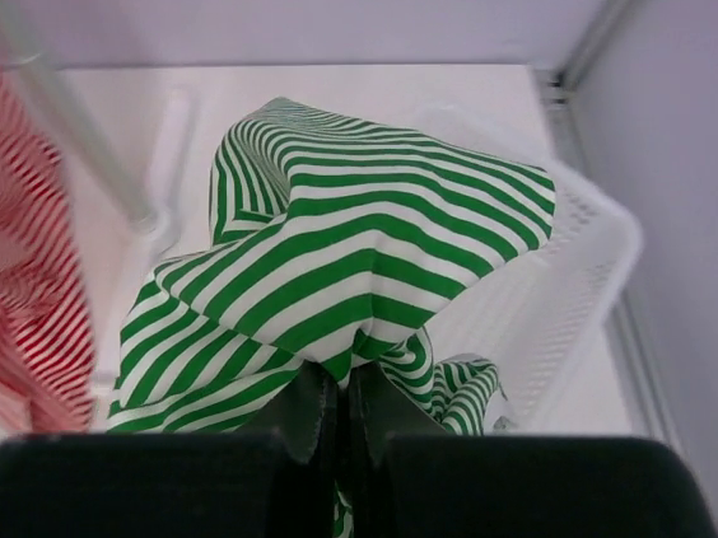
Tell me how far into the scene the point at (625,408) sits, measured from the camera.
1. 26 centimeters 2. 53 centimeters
2
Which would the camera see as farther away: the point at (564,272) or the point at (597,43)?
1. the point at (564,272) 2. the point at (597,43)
2
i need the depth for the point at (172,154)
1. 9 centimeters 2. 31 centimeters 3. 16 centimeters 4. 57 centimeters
4
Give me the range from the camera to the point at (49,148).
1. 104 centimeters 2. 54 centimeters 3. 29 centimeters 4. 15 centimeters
2
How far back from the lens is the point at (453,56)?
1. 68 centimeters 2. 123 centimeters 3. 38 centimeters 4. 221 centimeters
1
